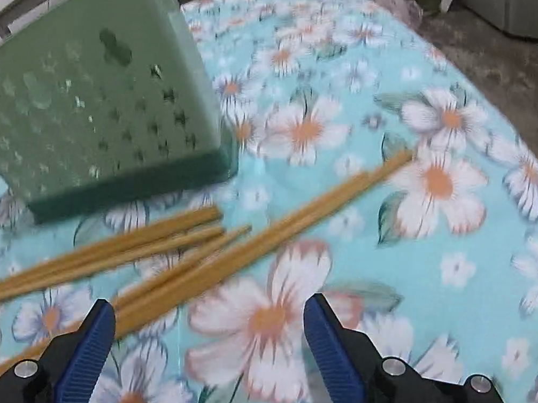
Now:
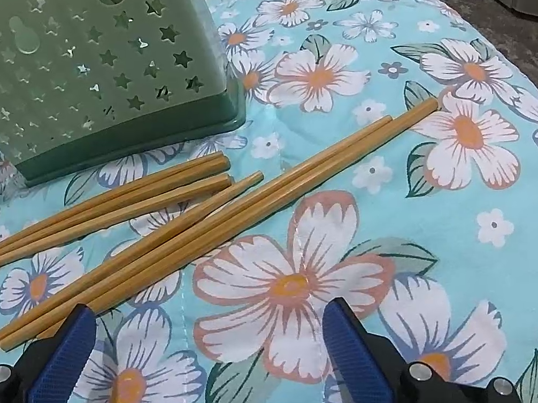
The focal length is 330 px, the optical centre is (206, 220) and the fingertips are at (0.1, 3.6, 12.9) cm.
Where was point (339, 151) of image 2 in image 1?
[318, 204]
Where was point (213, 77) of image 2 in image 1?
[208, 135]
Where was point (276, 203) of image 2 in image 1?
[260, 250]
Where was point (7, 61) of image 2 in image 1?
[21, 112]
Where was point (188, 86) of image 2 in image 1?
[186, 142]
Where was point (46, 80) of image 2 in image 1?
[57, 132]
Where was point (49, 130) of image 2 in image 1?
[59, 176]
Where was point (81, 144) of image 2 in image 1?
[88, 189]
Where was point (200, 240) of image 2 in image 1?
[196, 282]
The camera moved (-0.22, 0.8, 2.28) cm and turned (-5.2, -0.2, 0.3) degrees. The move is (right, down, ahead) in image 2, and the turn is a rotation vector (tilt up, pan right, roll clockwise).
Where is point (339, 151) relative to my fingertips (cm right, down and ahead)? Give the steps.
In image 1: (318, 204)
Lens distortion: too large to triangulate
Estimated depth ≈ 14.0 cm
Right of the camera ≈ 6.0 cm
Down from the camera ≈ -3.2 cm
From the fingertips = (right, down, depth) - fingertips = (6.0, -3.2, 14.0) - (0.1, 3.6, 12.9) = (5.9, -6.8, 1.1) cm
If I closed now, would that point be between the fingertips? no
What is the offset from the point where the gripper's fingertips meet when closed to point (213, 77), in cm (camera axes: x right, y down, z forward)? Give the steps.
In image 1: (208, 135)
Lens distortion: too large to triangulate
Estimated depth ≈ 16.4 cm
Right of the camera ≈ 0.3 cm
Down from the camera ≈ -7.6 cm
From the fingertips = (right, down, depth) - fingertips = (0.3, -7.6, 16.4) - (0.1, 3.6, 12.9) = (0.2, -11.2, 3.5) cm
If I closed now, would that point be between the fingertips? no
